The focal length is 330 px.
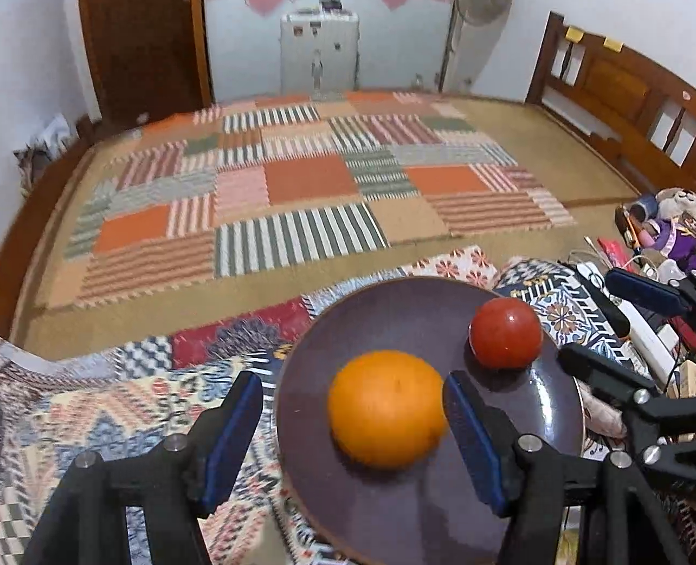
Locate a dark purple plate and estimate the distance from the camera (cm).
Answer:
[407,527], 14.2 cm

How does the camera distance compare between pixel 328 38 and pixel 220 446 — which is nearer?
pixel 220 446

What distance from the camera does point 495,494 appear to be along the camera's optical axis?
2.42 inches

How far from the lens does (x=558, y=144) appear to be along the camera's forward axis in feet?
3.218

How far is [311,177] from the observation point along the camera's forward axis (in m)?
0.686

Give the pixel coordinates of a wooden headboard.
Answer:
(679, 121)

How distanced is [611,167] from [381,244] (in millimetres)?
1114

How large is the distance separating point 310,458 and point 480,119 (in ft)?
3.870

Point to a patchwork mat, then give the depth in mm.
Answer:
(299, 185), 663 mm

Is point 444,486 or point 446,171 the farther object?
point 446,171

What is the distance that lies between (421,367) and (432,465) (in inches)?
2.53

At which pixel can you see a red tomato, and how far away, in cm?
[505, 332], 18.0 cm

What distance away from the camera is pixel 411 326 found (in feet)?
0.732

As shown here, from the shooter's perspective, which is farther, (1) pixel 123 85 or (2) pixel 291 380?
(1) pixel 123 85

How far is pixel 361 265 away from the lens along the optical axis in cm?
53.0

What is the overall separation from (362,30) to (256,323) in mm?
1859

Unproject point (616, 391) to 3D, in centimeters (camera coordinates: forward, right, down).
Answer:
(10.1, 11.3, 4.6)

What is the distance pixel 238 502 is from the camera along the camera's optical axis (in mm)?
157

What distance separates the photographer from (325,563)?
0.135 m

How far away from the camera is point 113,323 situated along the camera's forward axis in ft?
1.423

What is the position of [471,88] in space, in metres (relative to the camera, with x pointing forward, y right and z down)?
(1.717, 0.761, -1.214)
